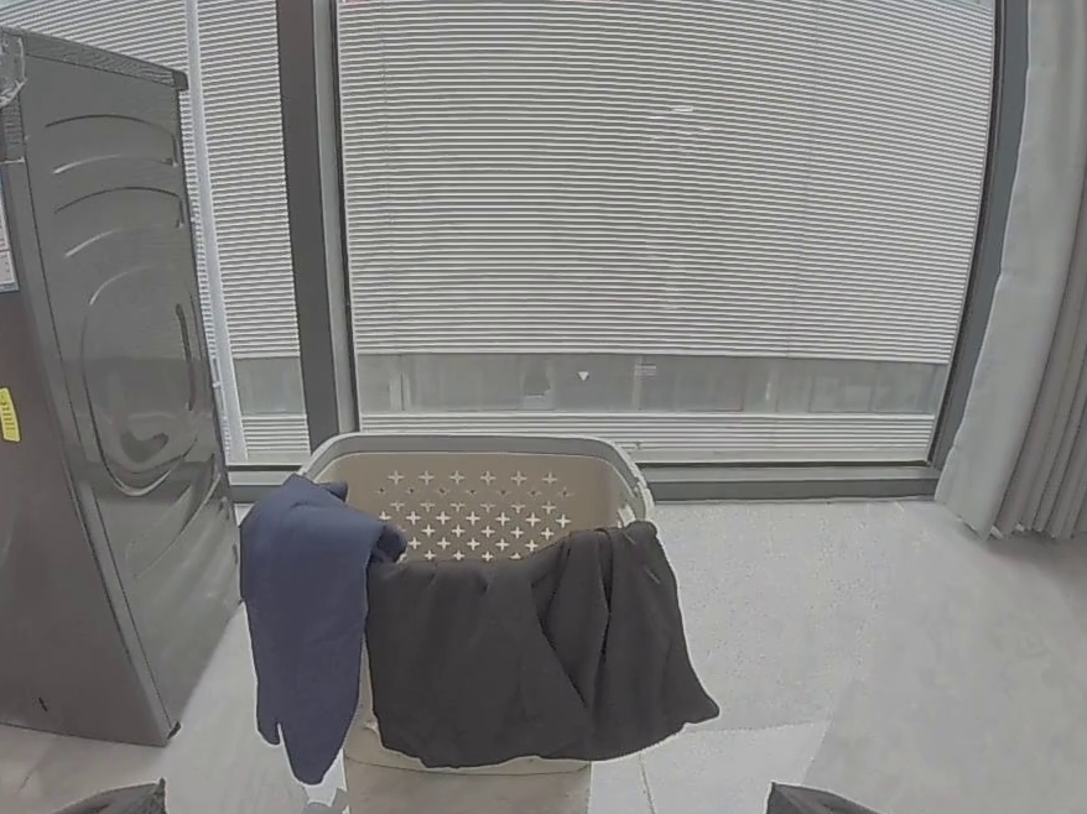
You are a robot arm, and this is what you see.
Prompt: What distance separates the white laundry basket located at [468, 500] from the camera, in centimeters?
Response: 84.6cm

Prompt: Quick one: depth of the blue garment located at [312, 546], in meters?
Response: 0.575m

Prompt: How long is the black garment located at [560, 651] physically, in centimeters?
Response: 30.7cm

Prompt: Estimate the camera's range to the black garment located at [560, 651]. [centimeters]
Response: 59.1cm

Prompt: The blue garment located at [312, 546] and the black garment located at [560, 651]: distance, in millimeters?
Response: 251mm

